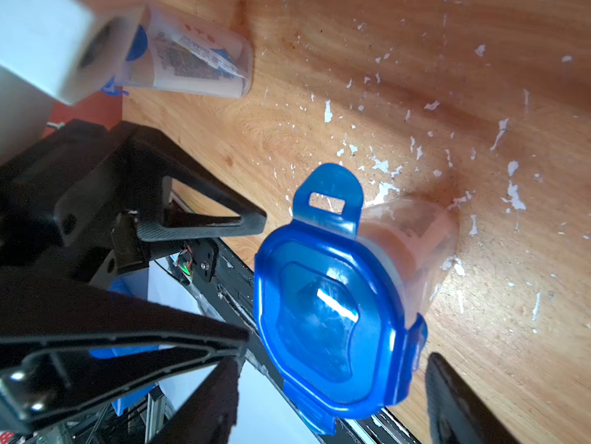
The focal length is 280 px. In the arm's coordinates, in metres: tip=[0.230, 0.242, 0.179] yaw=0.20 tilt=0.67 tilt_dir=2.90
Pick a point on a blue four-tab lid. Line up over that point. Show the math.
Blue four-tab lid: pixel (342, 349)
Where the gripper would land: (371, 331)
Offset right in the image ≈ -0.014 m
Offset up in the image ≈ -0.013 m
Image right, in the arm's axes = (cos(yaw), sin(yaw)) = (cos(0.20), sin(0.20)) = (0.980, 0.199)
Image up, in the arm's axes = (-sin(yaw), cos(yaw)) = (-0.199, 0.980)
Move = offset right · image right + offset up · image up = -0.014 · (0.980, 0.199) + (-0.013) · (-0.199, 0.980) = (-0.011, -0.016) m
Target = tip + move = (0.230, 0.242) + (-0.011, -0.016) = (0.219, 0.226) m
Length of the move = √((-0.011)² + (-0.016)²) = 0.019 m
Lined up before the move (within 0.02 m)? 0.019 < 0.02, so yes
